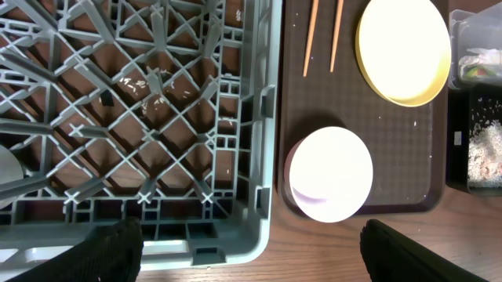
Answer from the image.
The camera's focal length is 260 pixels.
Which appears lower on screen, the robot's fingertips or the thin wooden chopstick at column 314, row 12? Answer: The robot's fingertips.
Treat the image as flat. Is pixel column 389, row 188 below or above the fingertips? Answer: Above.
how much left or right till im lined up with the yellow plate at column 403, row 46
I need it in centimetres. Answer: Right by 24.4 centimetres.
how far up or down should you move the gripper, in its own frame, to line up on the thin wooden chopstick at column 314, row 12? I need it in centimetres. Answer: Up by 7.8 centimetres.
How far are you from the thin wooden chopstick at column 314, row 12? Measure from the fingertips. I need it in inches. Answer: 13.9 inches.
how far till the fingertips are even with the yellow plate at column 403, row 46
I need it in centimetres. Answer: 36.6 centimetres.
